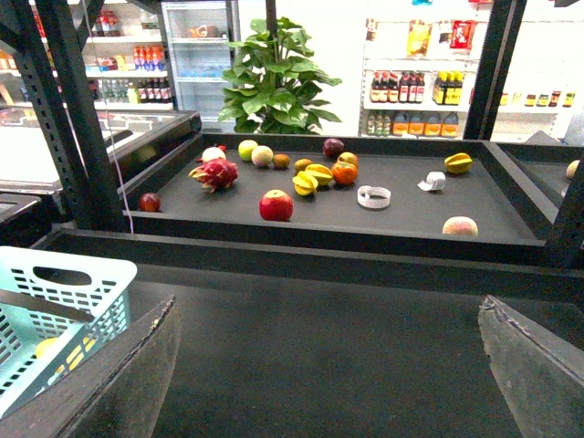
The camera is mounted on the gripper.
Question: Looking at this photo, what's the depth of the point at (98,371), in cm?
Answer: The depth of the point at (98,371) is 7 centimeters.

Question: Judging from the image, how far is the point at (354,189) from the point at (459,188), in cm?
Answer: The vector from the point at (354,189) to the point at (459,188) has a length of 36 centimeters.

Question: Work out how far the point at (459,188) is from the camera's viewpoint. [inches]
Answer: The depth of the point at (459,188) is 49 inches.

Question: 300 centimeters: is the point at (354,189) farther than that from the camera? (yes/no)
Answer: no

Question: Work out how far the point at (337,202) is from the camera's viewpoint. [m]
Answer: The distance from the camera to the point at (337,202) is 1.16 meters.

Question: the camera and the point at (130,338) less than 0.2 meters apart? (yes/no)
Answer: yes

